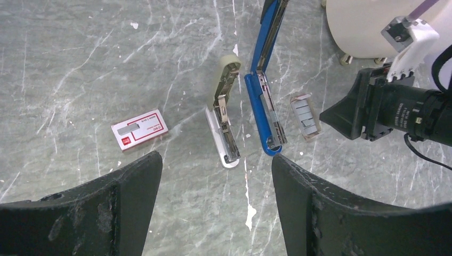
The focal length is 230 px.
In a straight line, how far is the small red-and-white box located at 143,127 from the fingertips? The gap is 207 millimetres.
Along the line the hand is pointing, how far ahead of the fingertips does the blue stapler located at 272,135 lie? 160 millimetres forward.
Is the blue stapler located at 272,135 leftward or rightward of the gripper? right
